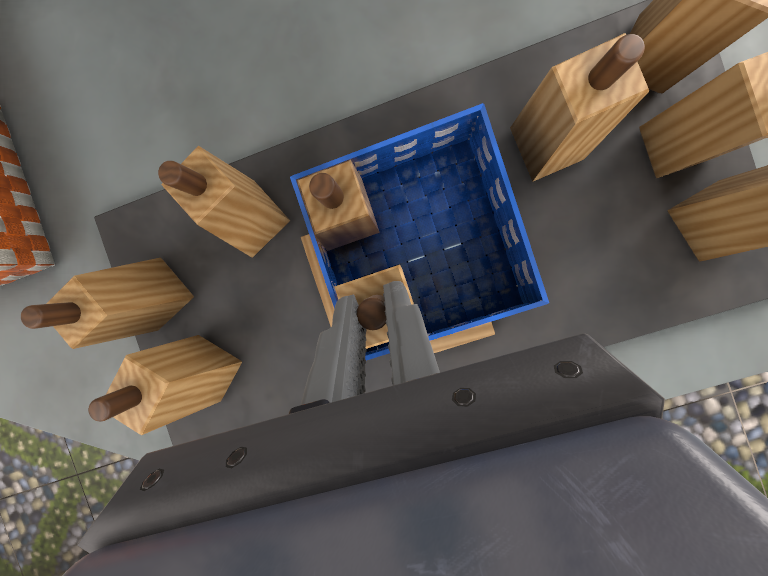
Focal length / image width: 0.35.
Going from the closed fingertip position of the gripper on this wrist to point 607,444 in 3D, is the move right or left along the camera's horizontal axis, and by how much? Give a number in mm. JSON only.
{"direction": "right", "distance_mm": 38}

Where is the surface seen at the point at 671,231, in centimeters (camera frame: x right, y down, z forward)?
(25.4, -5.0, 25.6)

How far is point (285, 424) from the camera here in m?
0.067

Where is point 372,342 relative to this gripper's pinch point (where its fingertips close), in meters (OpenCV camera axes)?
(-0.001, 0.022, 0.008)

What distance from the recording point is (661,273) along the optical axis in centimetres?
25.8

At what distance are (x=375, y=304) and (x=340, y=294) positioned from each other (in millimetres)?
33

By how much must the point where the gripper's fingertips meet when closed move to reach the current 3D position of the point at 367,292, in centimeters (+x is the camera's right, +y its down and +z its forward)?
(-0.4, -0.7, 0.7)

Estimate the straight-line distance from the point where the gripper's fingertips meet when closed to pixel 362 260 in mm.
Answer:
125

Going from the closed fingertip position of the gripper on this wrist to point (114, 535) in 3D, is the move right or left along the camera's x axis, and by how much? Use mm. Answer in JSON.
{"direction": "left", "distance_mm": 46}

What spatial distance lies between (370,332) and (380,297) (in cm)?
2.5

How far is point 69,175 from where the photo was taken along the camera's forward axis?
0.312 m

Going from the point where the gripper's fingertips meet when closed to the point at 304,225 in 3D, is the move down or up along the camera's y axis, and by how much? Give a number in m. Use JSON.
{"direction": "up", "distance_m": 0.070}

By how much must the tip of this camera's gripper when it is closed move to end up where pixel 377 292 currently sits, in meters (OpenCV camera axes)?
(0.002, -0.007, 0.006)

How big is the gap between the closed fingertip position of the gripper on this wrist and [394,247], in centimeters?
12.7

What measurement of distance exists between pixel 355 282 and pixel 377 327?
0.035 meters

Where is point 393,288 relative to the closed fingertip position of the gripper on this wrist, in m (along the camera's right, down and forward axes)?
(0.010, -0.009, -0.015)

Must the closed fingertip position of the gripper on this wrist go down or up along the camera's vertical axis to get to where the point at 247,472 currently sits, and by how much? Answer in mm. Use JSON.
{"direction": "down", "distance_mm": 28}

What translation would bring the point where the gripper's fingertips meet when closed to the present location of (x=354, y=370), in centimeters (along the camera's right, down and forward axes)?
(-0.6, 2.2, -4.7)

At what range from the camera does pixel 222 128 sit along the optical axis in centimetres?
29.7

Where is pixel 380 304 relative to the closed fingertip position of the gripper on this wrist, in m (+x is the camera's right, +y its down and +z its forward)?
(0.004, -0.001, -0.018)
